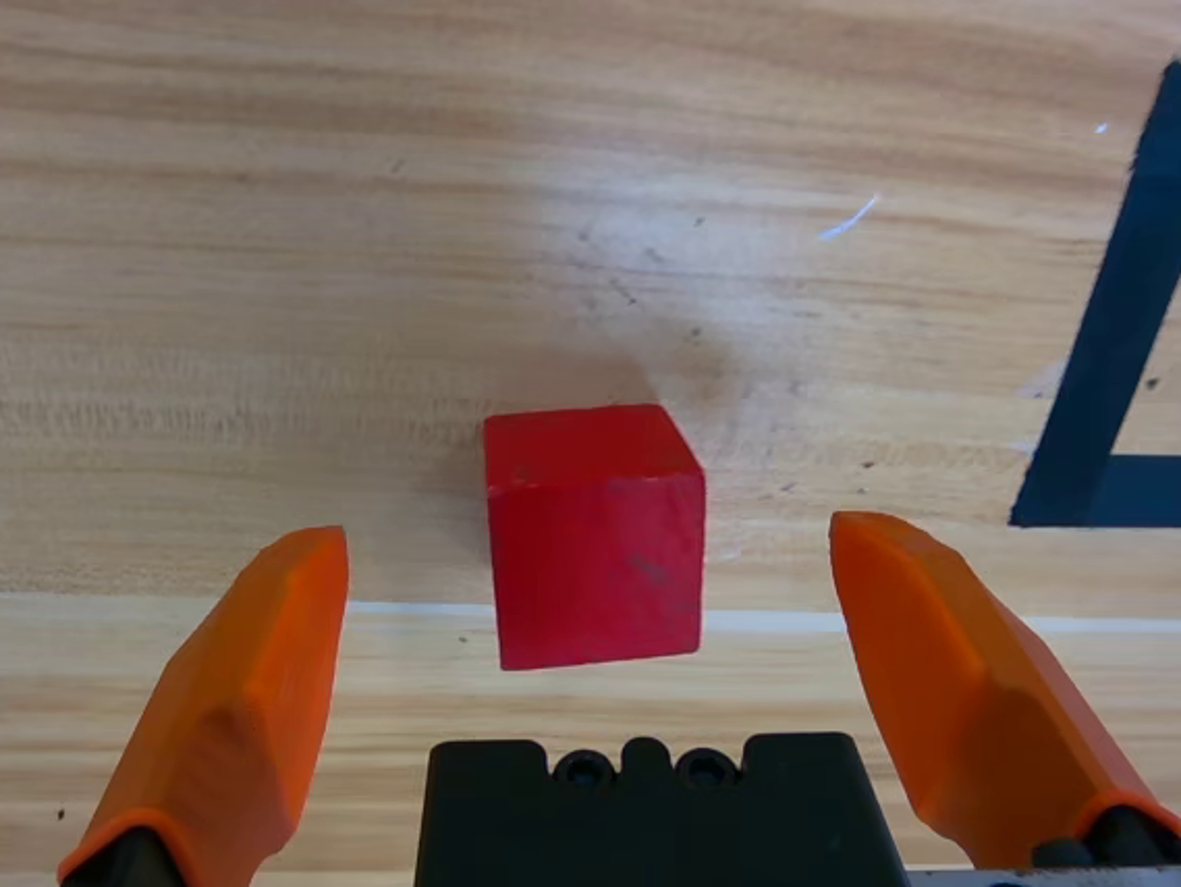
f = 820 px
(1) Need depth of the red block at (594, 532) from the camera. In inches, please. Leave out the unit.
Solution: 5.9
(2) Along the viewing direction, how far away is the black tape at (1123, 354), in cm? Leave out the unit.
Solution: 18.7
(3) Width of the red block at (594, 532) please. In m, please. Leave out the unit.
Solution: 0.040
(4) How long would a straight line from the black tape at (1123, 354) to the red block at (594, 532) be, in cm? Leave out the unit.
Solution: 13.7
